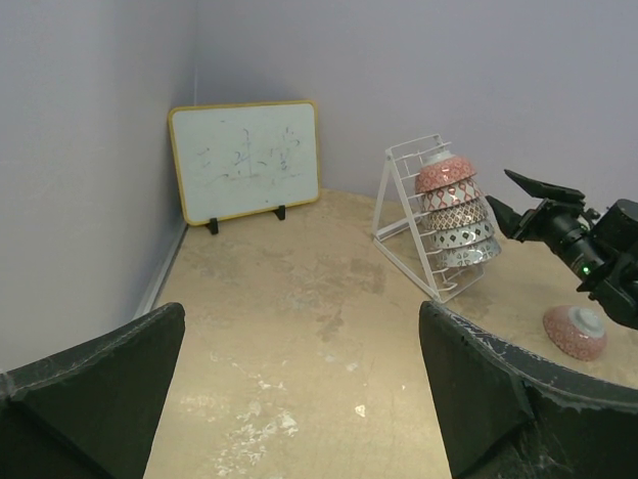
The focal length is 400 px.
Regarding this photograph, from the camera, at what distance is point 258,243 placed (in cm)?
78.0

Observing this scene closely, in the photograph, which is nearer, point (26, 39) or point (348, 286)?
point (26, 39)

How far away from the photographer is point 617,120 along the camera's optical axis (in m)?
0.80

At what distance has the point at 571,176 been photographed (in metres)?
0.90

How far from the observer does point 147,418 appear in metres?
0.12

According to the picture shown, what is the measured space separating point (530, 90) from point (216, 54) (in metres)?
0.61

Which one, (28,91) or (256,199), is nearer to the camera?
(28,91)

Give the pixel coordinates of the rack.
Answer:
(404,223)

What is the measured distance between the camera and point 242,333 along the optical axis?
0.64 m

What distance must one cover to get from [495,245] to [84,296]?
2.158 ft

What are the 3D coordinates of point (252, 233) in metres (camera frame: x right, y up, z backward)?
(-0.133, 0.011, -0.795)

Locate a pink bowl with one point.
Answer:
(576, 332)

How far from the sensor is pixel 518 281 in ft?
2.81

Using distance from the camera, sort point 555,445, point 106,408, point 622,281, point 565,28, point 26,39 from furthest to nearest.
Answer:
point 565,28 > point 622,281 > point 26,39 > point 106,408 > point 555,445

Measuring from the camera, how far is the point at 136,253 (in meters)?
0.63

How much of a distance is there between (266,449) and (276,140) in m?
0.55

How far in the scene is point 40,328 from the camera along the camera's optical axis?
0.41 m

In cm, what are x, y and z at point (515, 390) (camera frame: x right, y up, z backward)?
(3.8, -2.9, -7.6)
